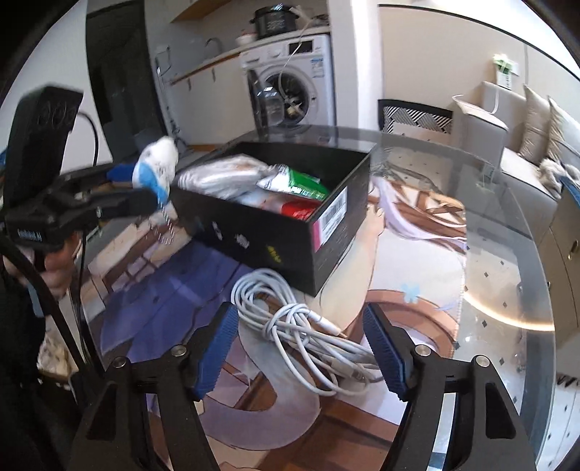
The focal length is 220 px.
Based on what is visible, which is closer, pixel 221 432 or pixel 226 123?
pixel 221 432

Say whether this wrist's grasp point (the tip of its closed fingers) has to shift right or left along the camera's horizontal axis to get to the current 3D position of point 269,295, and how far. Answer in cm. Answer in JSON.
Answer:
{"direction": "left", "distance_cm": 2.7}

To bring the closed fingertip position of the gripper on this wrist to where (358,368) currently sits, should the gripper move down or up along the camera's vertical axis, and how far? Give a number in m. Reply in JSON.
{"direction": "down", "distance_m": 0.036}

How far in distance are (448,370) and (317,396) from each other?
85 mm

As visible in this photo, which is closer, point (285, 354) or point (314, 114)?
point (285, 354)

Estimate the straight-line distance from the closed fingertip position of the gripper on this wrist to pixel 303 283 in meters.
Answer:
0.04

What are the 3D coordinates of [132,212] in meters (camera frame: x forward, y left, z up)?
(0.106, 0.102, 0.023)

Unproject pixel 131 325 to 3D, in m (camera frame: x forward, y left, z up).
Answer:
(0.161, 0.166, -0.073)

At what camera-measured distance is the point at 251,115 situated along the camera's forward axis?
140.8 cm

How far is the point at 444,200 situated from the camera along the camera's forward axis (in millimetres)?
246

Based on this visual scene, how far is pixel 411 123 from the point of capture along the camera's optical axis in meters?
1.23

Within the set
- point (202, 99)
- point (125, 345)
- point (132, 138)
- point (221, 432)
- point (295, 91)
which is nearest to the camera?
point (221, 432)

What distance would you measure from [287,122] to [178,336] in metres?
1.29

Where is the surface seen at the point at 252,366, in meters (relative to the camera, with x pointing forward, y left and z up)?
(0.135, 0.033, -0.079)

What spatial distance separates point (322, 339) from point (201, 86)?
211.6 cm

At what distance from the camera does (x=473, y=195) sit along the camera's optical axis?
0.37 m

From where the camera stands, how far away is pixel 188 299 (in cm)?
18.0

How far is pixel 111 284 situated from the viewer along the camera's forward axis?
0.661 feet

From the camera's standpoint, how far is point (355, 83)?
0.86m

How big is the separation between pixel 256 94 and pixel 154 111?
1.71m

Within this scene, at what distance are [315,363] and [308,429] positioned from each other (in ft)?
0.15

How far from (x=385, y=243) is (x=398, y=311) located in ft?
0.24

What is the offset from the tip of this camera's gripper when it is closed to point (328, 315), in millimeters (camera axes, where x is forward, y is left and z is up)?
(30, -19, -11)

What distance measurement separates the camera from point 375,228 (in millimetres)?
222

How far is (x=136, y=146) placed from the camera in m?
2.33

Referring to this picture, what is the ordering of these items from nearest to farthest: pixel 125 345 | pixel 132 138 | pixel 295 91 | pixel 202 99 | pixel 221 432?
pixel 221 432
pixel 125 345
pixel 295 91
pixel 202 99
pixel 132 138
